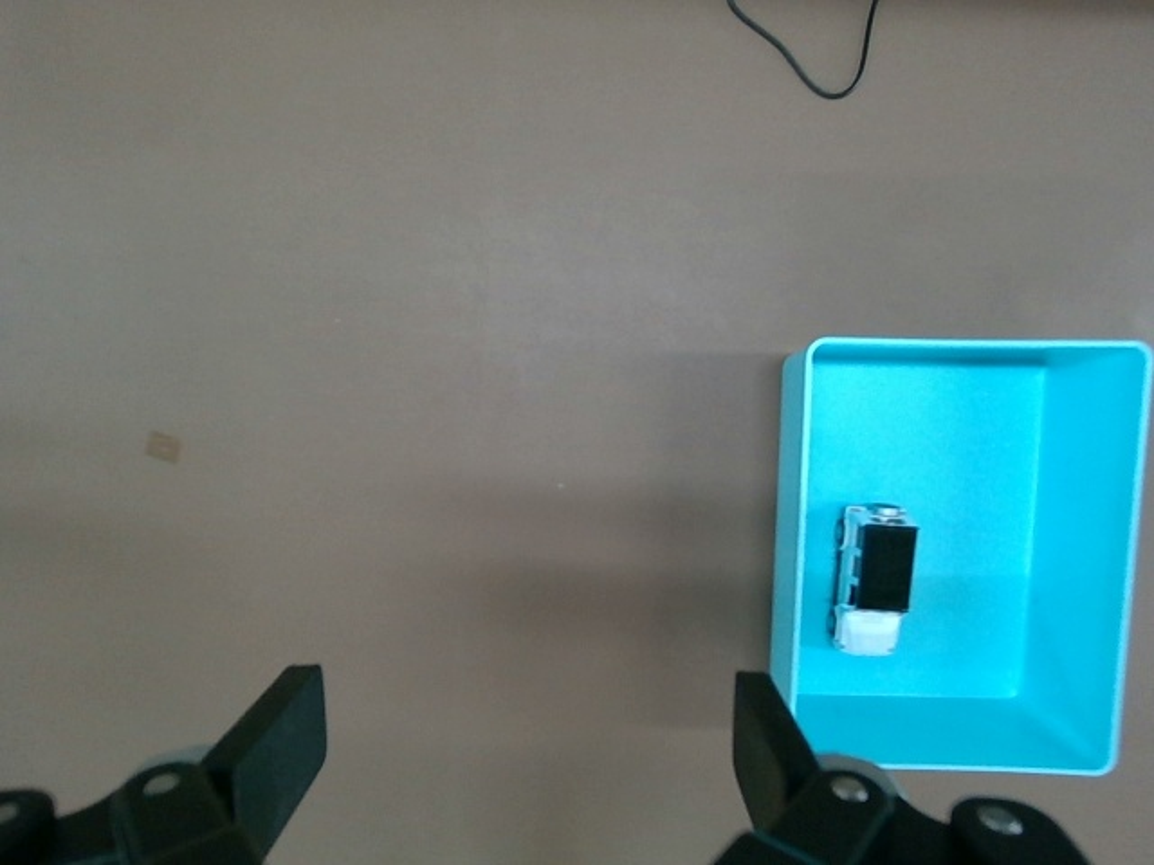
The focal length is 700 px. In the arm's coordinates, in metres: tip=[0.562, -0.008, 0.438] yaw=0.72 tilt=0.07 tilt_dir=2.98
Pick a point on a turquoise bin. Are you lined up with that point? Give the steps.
Turquoise bin: pixel (788, 523)
Where the gripper would land: (587, 471)
Offset right in the picture ≈ 0.159 m
Offset up in the picture ≈ -0.036 m
Picture right, in the arm's axes = (cos(yaw), sin(yaw)) = (cos(0.72), sin(0.72)) = (0.752, 0.659)
Picture up, in the arm's axes = (-sin(yaw), cos(yaw)) = (-0.659, 0.752)
Move = offset right * picture right + offset up * picture up = 0.159 * (0.752, 0.659) + (-0.036) * (-0.659, 0.752) = (0.143, 0.078) m
New position = tip + move = (0.562, -0.008) + (0.143, 0.078) = (0.705, 0.070) m
Distance to move = sqrt(0.143^2 + 0.078^2) = 0.163 m
Lined up (within 0.02 m)? 0.163 >= 0.02, so no
